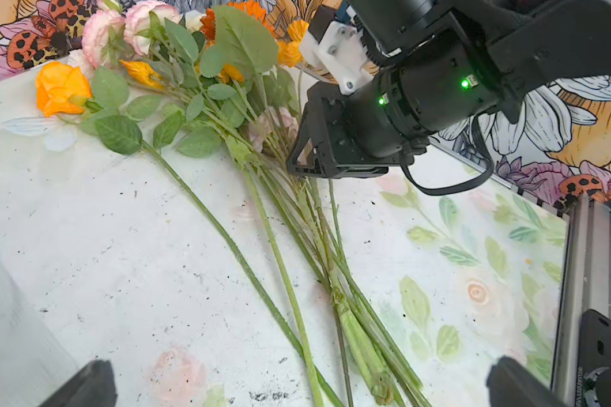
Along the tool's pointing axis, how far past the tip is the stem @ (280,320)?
Approximately 7.8 in
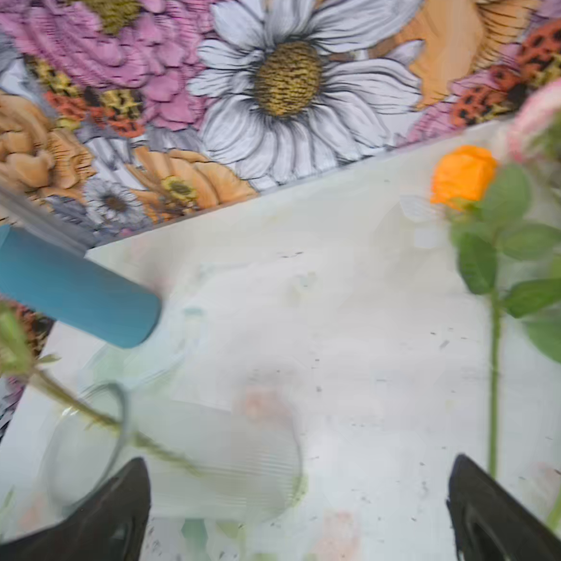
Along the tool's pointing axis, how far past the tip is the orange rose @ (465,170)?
Approximately 11.1 in
